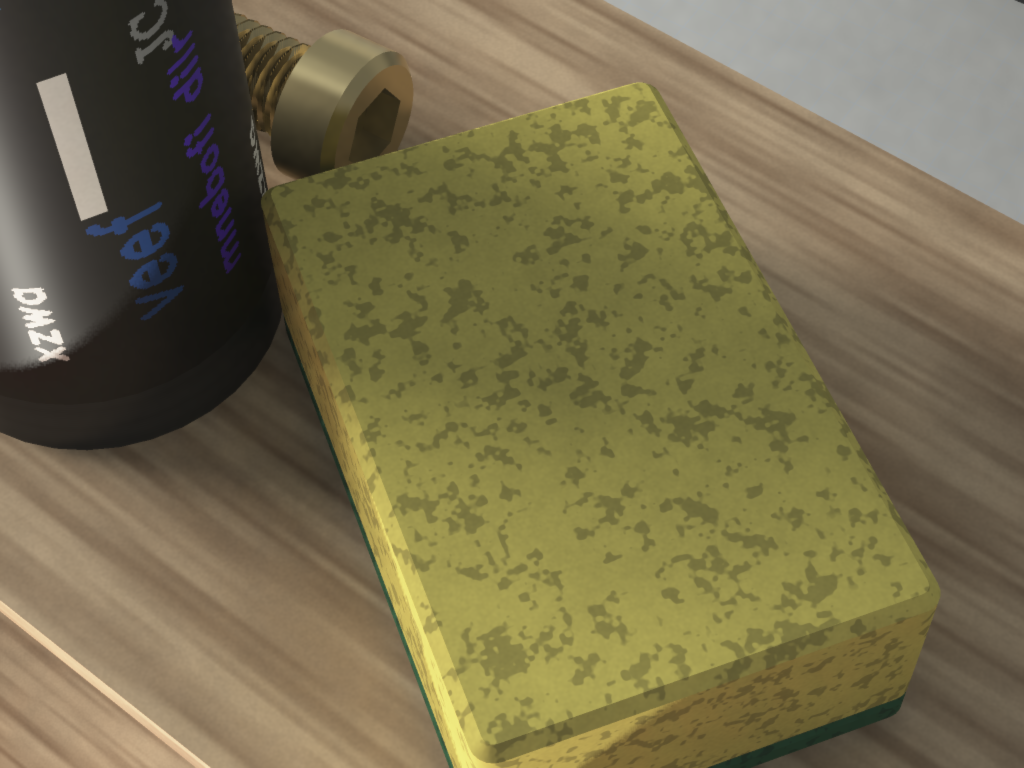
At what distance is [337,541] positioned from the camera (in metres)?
0.331

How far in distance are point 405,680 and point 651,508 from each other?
5.8 cm

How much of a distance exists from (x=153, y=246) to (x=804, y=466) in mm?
110

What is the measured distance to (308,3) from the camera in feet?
1.336

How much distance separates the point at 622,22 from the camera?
0.402m

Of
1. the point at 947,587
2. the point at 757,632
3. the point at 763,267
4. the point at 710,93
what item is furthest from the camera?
the point at 710,93

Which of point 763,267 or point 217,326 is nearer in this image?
point 217,326

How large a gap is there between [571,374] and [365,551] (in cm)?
5.5

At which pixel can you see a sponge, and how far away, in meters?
(592, 450), 0.293 meters

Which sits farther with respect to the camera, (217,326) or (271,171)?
(271,171)

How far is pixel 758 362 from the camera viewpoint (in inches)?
11.89

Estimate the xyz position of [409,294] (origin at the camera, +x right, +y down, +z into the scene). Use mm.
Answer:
(-17, -15, 311)

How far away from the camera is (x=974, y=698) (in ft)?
1.023

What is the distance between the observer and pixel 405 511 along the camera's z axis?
0.287 metres

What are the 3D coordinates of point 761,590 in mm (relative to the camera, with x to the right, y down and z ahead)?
(37, 31, 279)

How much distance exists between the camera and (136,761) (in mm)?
583

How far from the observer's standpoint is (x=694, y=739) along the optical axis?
11.25 inches

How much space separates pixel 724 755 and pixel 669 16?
183.1 centimetres
